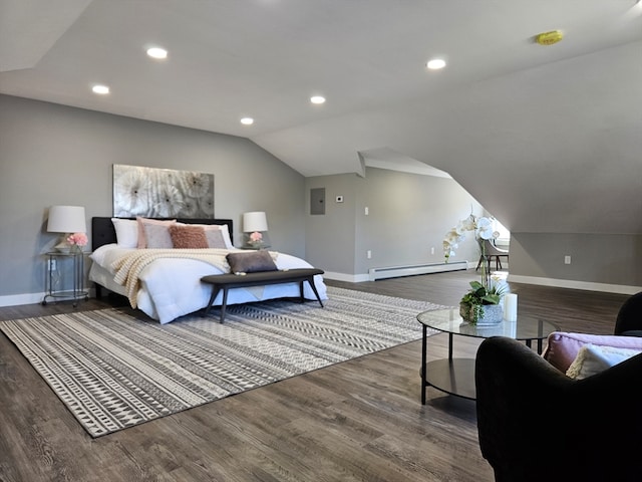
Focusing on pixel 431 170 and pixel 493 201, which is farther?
pixel 431 170

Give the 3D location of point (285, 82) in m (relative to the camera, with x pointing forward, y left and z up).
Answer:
(4.11, 0.36, 1.58)

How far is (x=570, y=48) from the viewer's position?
3.24m

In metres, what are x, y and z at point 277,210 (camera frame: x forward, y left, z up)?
(7.27, 0.77, 0.54)

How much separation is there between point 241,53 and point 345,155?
3.14 m

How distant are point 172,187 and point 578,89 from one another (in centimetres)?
503

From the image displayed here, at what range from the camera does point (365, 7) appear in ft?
8.67

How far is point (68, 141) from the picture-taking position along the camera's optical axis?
5059 millimetres

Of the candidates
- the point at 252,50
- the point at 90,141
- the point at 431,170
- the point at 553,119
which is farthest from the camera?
the point at 431,170

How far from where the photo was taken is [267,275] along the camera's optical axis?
421 centimetres

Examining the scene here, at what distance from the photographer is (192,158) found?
6184mm

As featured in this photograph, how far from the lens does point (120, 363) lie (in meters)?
2.81

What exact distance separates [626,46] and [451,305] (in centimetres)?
301

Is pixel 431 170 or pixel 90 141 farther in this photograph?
pixel 431 170

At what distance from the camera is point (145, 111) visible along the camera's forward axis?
5.26 m

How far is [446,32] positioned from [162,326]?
3.42 meters

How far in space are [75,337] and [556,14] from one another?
14.2 ft

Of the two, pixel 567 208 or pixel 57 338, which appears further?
pixel 567 208

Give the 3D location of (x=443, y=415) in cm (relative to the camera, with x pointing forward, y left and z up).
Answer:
(213, -64, -90)

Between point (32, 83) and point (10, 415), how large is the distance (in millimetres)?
3597

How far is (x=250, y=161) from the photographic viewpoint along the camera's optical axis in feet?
22.6

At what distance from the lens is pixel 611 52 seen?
10.8 feet

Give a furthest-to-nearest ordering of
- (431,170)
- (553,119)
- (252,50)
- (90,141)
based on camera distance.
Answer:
(431,170)
(90,141)
(553,119)
(252,50)
